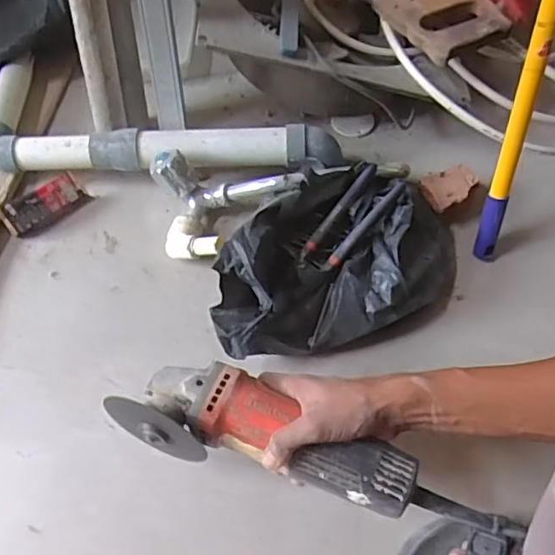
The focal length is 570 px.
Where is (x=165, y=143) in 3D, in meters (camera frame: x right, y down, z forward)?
(-0.143, -0.171, 0.729)

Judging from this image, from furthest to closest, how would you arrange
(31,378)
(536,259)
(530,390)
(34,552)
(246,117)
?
(246,117), (536,259), (31,378), (34,552), (530,390)

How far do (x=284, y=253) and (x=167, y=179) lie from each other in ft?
0.576

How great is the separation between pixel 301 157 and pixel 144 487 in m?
0.427

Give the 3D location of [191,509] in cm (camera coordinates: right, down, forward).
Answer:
(-8.6, 23.2, 57.6)

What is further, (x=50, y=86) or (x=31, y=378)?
(x=50, y=86)

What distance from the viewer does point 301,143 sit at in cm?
72.9

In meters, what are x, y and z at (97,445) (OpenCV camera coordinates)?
(-0.190, 0.178, 0.609)

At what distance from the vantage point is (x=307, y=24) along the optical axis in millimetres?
786

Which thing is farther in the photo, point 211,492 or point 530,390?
point 211,492

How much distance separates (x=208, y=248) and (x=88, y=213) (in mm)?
194

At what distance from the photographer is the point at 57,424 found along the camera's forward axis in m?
0.621

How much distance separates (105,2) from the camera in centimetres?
67.5

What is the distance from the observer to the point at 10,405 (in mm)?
631

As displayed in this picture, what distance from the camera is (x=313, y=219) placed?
675 mm

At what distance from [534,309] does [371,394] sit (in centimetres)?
32.5

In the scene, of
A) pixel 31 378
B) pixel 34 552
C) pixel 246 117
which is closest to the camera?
pixel 34 552

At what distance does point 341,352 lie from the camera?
0.651 metres

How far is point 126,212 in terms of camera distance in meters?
0.766

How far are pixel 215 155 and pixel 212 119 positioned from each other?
135mm

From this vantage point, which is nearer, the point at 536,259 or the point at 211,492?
the point at 211,492

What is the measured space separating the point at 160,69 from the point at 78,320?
1.055 feet

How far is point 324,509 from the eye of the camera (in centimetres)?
56.7
